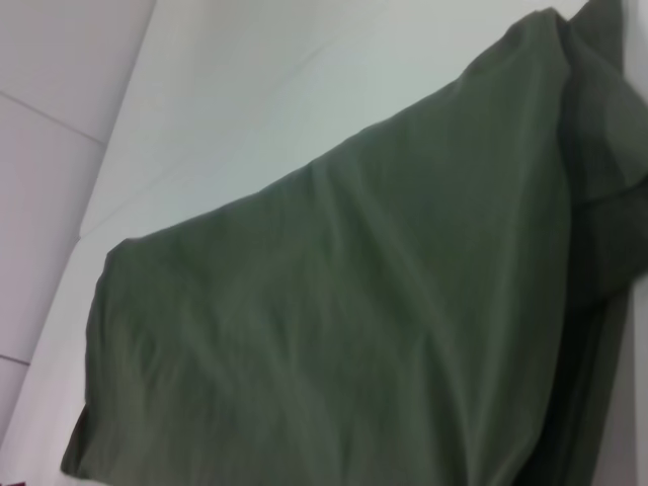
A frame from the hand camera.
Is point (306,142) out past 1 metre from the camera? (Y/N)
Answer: N
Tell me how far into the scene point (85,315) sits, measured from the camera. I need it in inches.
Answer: 30.7
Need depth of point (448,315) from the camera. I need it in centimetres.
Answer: 26.6
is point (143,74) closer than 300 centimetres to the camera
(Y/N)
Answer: Y
